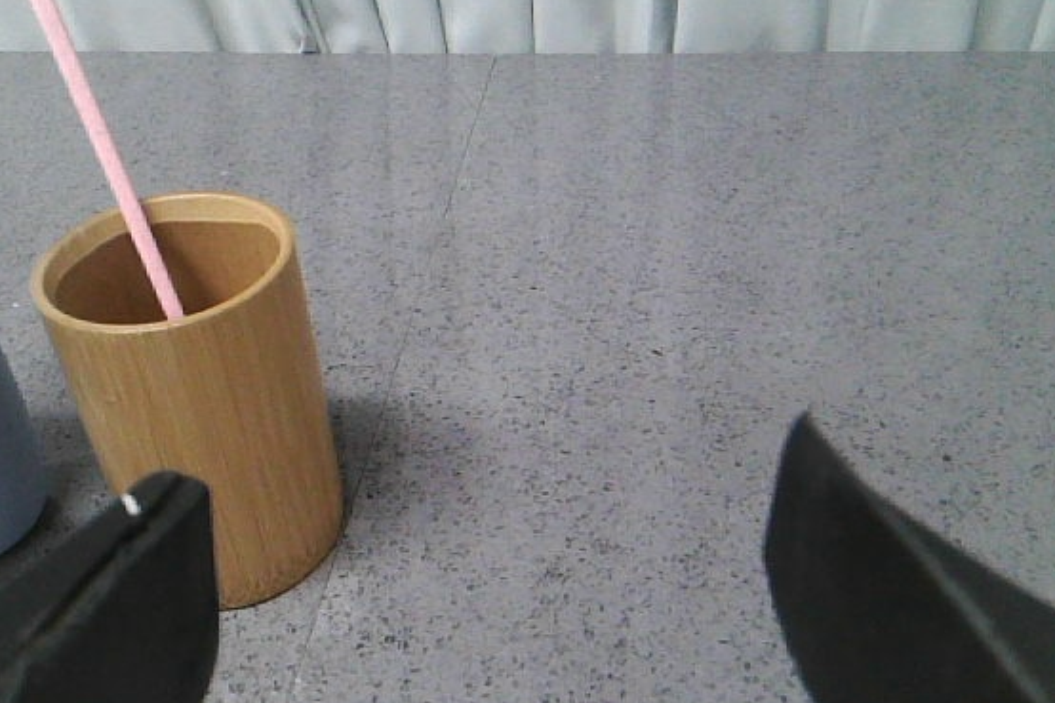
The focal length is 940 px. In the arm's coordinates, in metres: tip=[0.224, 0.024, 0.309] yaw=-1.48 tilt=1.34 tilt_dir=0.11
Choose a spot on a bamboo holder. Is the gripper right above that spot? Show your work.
Bamboo holder: pixel (206, 395)
Going straight down, the gripper lands: below the picture
Offset right in the picture ≈ -0.093 m
Offset up in the picture ≈ 0.140 m
Picture right, in the arm's axes = (cos(yaw), sin(yaw)) = (cos(-1.48), sin(-1.48)) = (0.091, -0.996)
Picture up, in the arm's axes = (-sin(yaw), cos(yaw)) = (0.996, 0.091)
Move = offset right · picture right + offset up · picture up = -0.093 · (0.091, -0.996) + 0.140 · (0.996, 0.091) = (0.131, 0.105) m
New position = tip + move = (0.224, 0.024) + (0.131, 0.105) = (0.355, 0.129) m
Length of the move = √(0.131² + 0.105²) = 0.168 m
Lined up (within 0.02 m)? 0.168 ≥ 0.02, so no
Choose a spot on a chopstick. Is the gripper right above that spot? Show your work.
Chopstick: pixel (96, 132)
Going straight down, the gripper lands: below the picture
Offset right in the picture ≈ -0.133 m
Offset up in the picture ≈ 0.210 m
Picture right, in the arm's axes = (cos(yaw), sin(yaw)) = (cos(-1.48), sin(-1.48)) = (0.091, -0.996)
Picture up, in the arm's axes = (-sin(yaw), cos(yaw)) = (0.996, 0.091)
Move = offset right · picture right + offset up · picture up = -0.133 · (0.091, -0.996) + 0.210 · (0.996, 0.091) = (0.197, 0.152) m
New position = tip + move = (0.224, 0.024) + (0.197, 0.152) = (0.421, 0.176) m
Length of the move = √(0.197² + 0.152²) = 0.249 m
Lined up (within 0.02 m)? 0.249 ≥ 0.02, so no
